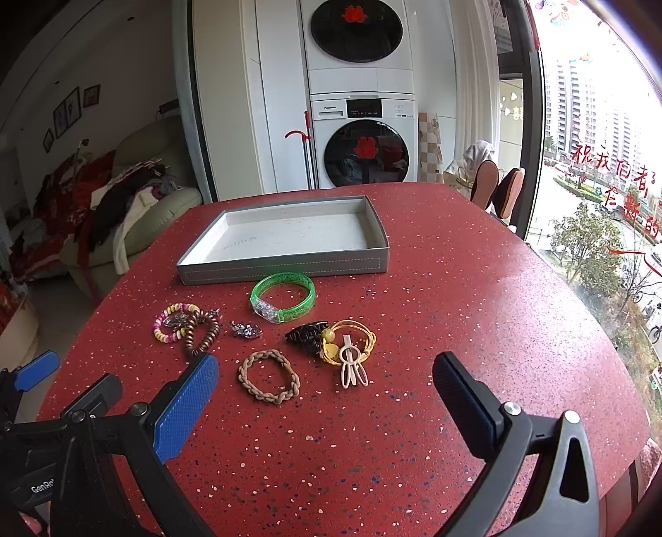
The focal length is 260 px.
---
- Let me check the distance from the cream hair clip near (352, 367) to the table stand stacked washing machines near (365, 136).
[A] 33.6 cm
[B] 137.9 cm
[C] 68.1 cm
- B
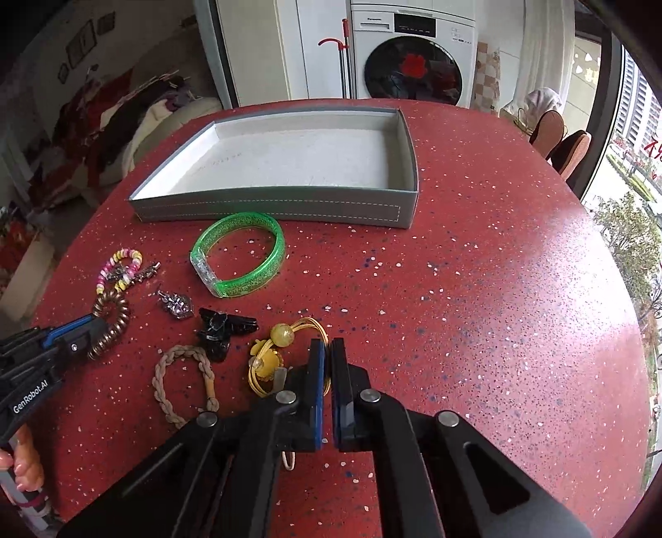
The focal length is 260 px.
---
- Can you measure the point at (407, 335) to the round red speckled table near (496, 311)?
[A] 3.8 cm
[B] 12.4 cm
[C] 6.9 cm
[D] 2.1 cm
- C
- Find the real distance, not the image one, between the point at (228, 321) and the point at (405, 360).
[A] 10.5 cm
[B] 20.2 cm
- A
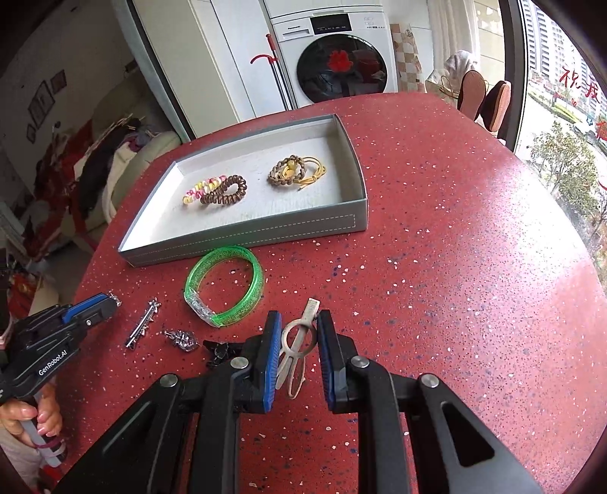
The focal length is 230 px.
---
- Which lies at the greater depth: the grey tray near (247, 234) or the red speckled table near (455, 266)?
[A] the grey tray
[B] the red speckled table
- A
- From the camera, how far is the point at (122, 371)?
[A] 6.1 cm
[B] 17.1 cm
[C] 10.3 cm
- B
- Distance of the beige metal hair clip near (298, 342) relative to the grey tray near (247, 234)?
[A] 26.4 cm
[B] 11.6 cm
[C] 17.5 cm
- B
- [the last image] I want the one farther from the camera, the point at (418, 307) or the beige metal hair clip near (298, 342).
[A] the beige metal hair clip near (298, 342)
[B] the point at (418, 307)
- B
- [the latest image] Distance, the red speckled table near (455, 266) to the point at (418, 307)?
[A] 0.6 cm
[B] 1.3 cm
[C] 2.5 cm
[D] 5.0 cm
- D
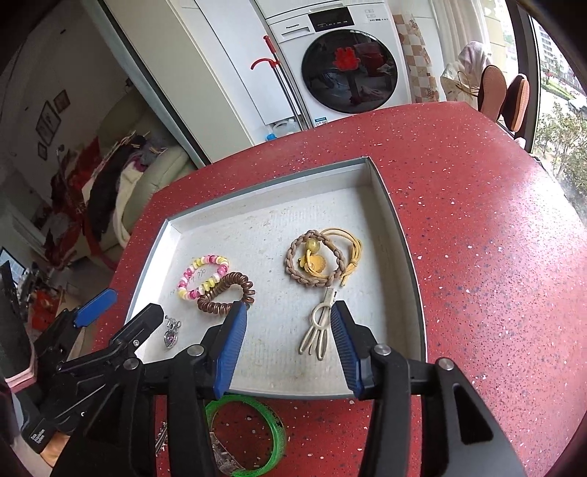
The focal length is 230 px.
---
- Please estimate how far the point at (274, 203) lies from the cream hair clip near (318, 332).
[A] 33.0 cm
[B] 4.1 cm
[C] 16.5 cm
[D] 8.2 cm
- C
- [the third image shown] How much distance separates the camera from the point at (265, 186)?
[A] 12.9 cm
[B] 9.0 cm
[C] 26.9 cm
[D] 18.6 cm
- C
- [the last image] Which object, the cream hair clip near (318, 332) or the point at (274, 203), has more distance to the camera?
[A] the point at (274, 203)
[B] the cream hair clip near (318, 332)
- A
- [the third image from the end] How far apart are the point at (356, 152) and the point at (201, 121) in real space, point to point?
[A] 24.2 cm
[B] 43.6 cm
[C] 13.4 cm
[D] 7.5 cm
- B
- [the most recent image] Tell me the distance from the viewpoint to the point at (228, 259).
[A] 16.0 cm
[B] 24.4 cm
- B
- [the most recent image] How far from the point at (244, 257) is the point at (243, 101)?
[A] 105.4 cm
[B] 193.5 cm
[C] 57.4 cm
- A
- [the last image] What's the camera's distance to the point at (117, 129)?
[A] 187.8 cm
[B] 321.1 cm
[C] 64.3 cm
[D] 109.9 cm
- D
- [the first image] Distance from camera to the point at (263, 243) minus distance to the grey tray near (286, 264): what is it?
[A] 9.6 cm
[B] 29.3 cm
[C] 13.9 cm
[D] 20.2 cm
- A
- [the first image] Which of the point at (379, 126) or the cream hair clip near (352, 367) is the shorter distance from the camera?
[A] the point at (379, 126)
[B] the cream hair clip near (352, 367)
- B
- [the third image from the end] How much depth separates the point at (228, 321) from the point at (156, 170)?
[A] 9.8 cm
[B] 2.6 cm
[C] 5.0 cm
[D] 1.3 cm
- A
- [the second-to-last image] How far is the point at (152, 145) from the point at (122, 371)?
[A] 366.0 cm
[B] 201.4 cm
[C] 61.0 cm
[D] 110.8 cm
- D
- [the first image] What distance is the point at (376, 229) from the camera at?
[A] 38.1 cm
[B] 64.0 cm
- A
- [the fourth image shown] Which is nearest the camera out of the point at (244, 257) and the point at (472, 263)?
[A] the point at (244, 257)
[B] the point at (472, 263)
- B
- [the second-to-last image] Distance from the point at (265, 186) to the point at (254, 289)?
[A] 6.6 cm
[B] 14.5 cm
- B
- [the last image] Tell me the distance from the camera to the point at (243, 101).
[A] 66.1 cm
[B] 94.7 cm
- B
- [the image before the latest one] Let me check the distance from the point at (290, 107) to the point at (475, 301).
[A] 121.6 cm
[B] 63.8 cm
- A
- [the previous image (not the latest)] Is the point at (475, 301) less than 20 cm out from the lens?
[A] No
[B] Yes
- B
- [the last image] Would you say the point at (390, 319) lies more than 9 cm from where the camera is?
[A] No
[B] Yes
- B
